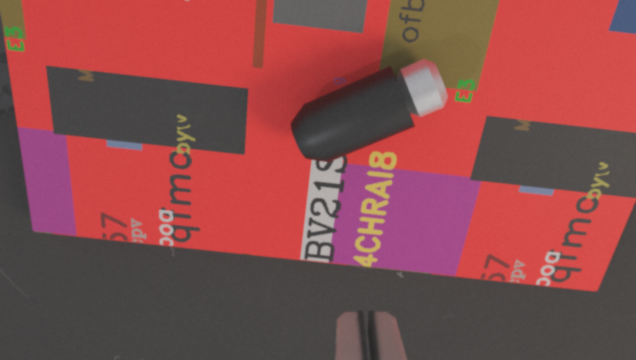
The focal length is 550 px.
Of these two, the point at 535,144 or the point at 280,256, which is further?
the point at 280,256

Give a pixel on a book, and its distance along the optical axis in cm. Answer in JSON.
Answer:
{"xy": [233, 171], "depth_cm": 21.9}

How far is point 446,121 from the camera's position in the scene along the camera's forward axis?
0.21 metres

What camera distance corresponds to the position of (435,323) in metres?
0.27

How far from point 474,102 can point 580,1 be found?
1.89 inches

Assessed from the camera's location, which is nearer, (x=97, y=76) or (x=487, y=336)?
(x=97, y=76)

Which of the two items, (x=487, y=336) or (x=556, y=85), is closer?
(x=556, y=85)

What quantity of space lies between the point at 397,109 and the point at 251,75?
0.186 feet

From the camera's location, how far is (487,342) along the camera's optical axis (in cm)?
27.1

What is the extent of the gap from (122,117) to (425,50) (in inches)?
4.60

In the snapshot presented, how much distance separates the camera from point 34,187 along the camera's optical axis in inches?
8.85

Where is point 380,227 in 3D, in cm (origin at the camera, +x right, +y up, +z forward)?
(2.6, -2.0, 22.9)

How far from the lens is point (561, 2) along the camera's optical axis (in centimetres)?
18.7

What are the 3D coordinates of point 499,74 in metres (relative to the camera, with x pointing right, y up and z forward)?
(0.066, 0.038, 0.199)

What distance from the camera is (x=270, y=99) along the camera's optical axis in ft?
0.67

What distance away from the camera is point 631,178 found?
216 millimetres

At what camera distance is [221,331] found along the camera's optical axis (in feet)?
0.89

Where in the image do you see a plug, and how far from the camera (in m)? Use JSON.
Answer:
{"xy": [367, 111], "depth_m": 0.183}

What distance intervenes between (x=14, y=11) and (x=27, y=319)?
0.16 m
